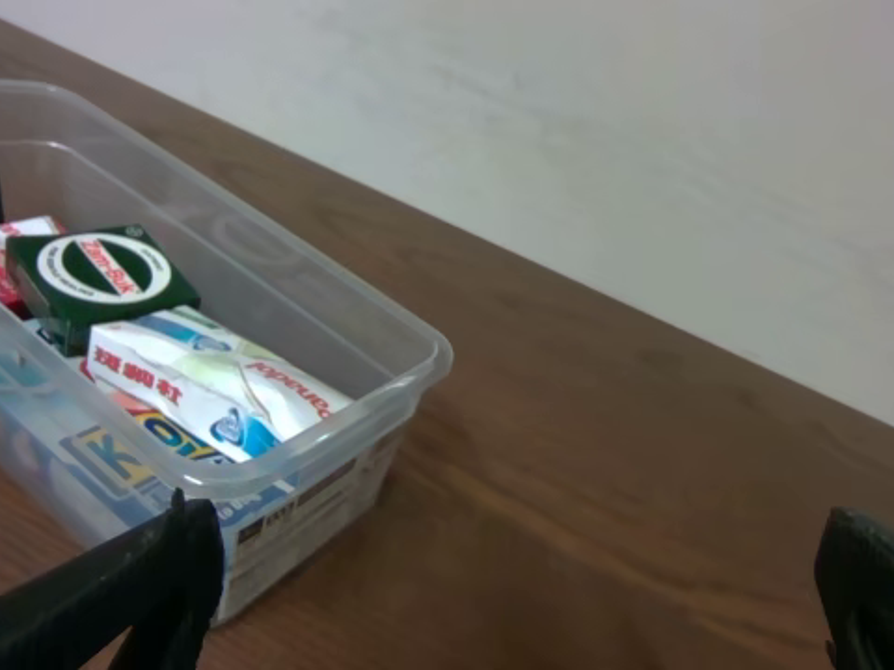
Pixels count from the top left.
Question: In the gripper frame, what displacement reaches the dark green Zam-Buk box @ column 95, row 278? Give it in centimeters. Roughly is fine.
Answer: Left by 21 centimeters, then down by 3 centimeters, then forward by 20 centimeters

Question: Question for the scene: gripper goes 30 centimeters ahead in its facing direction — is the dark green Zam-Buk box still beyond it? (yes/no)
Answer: No

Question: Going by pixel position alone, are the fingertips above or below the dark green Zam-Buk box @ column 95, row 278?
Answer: Below

